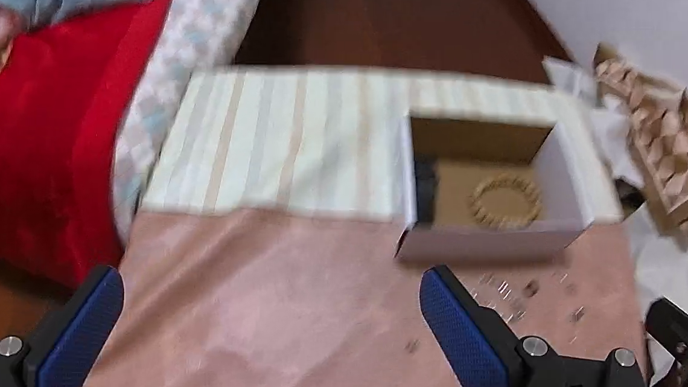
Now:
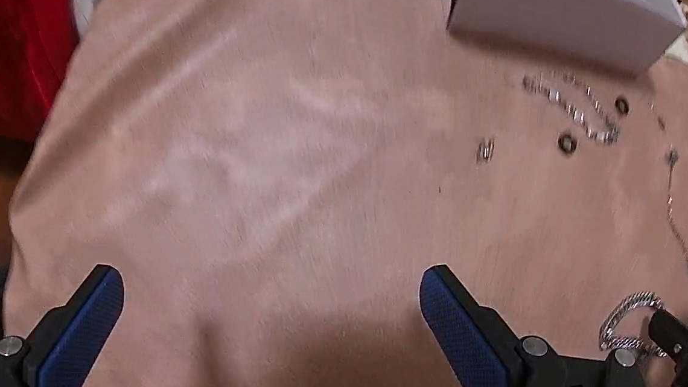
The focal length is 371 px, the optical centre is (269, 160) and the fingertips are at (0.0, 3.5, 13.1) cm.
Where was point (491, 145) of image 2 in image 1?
[417, 342]
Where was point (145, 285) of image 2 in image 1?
out of view
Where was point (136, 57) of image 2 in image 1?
[176, 282]
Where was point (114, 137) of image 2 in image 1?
[166, 336]
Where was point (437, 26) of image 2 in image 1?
[388, 257]
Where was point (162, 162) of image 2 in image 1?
[202, 353]
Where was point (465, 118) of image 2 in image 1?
[401, 325]
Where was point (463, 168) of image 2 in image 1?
[397, 358]
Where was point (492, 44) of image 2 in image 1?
[428, 265]
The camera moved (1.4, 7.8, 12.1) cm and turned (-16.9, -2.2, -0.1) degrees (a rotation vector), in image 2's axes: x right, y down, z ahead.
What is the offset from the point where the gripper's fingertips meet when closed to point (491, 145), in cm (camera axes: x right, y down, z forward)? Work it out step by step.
In image 1: (417, 342)
Lens distortion: too large to triangulate
Depth: about 18.0 cm
Right of the camera: about 12.4 cm
Down from the camera: about -0.8 cm
Offset = (right, down, depth) - fingertips = (12.4, -0.8, 18.0) - (0.0, 3.5, 13.1) = (12.4, -4.3, 4.9) cm
Between the fingers? no
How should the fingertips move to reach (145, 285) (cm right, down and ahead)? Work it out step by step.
In image 1: out of view, so can't triangulate
Depth: about 18.3 cm
Right of the camera: about -6.7 cm
Down from the camera: about 6.7 cm
Offset = (right, down, depth) - fingertips = (-6.7, 6.7, 18.3) - (0.0, 3.5, 13.1) = (-6.7, 3.2, 5.2) cm
Between the fingers? no
